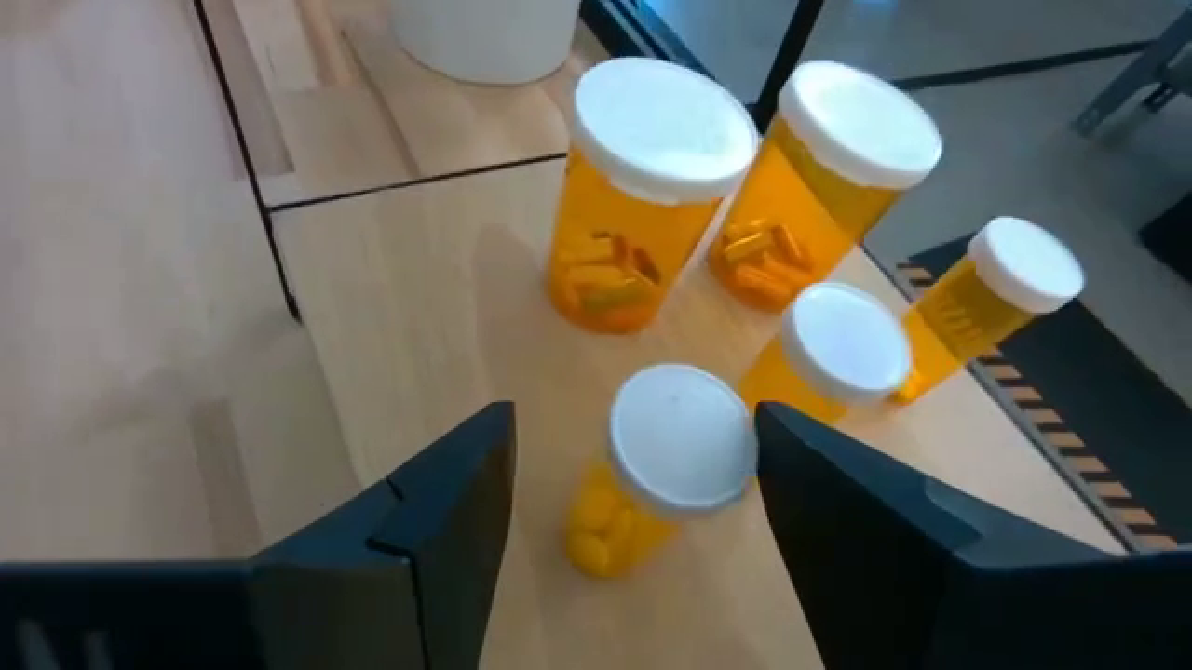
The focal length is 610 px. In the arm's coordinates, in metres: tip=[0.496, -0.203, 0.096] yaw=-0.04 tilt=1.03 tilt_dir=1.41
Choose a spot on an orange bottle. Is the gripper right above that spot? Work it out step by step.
Orange bottle: pixel (650, 464)
Spot straight below the gripper: (653, 443)
Error right in the image ≈ -0.004 m
Error up in the image ≈ -0.009 m
Image right, in the arm's axes = (cos(yaw), sin(yaw)) = (cos(-0.04), sin(-0.04)) = (0.999, -0.040)
Image up, in the arm's axes = (-sin(yaw), cos(yaw)) = (0.040, 0.999)
Move = error right × image right + error up × image up = -0.004 × (0.999, -0.040) + (-0.009) × (0.040, 0.999) = (-0.004, -0.009) m
Target = tip + move = (0.496, -0.203) + (-0.004, -0.009) = (0.492, -0.212) m
Length of the move = √((-0.004)² + (-0.009)²) = 0.010 m
Lined up (within 0.02 m)? 0.010 < 0.02, so yes
